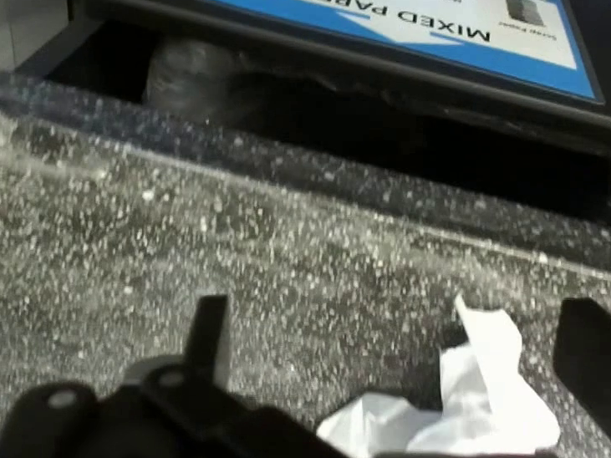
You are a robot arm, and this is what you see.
Is the point at (9, 59) nearer to the camera than the tissue near (484, 395), or the other way round?
the tissue near (484, 395)
Between the point at (476, 374) and the point at (571, 59), which is at greater depth?
the point at (571, 59)
Where along the depth axis is the point at (606, 253), counting from the camera? Report lengths in meters. No need to be exact.
around 0.28 meters
Which is closest to the camera between the point at (508, 436) and the point at (423, 139)?
the point at (508, 436)
